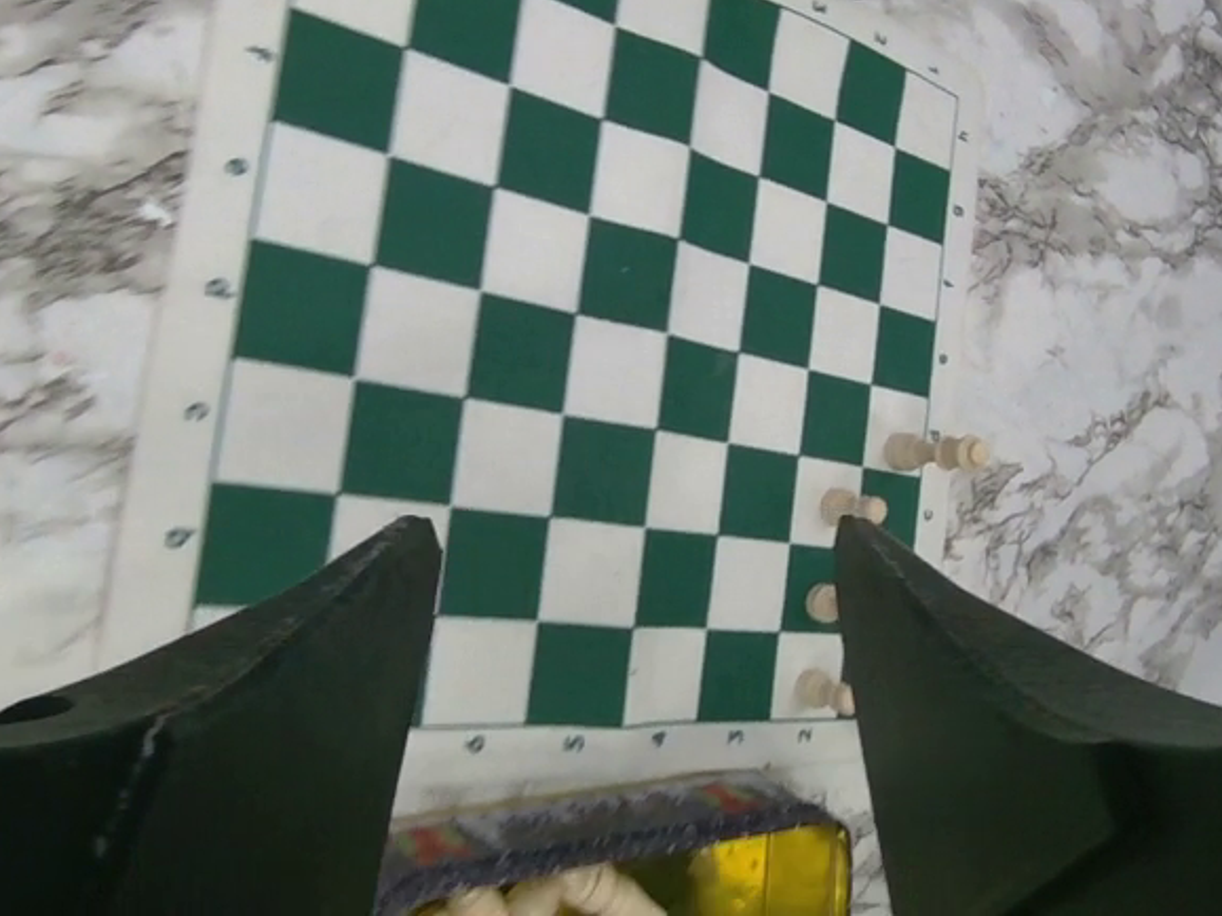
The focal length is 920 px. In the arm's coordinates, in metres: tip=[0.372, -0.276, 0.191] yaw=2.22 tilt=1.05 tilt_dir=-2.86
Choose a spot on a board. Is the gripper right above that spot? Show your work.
Board: pixel (560, 315)
Spot straight below the gripper: (367, 509)
Gap right in the image ≈ 0.066 m
Gap up in the image ≈ 0.069 m
Image right, in the arm's axes = (cos(yaw), sin(yaw)) = (cos(2.22), sin(2.22)) = (-0.605, 0.797)
Image up, in the arm's axes = (-sin(yaw), cos(yaw)) = (-0.797, -0.605)
Move = gap right × image right + gap up × image up = 0.066 × (-0.605, 0.797) + 0.069 × (-0.797, -0.605) = (-0.095, 0.011) m
Target = tip + move = (0.372, -0.276) + (-0.095, 0.011) = (0.277, -0.265) m
Length of the move = √((-0.095)² + 0.011²) = 0.096 m
Lined up (within 0.02 m)? 0.096 ≥ 0.02, so no
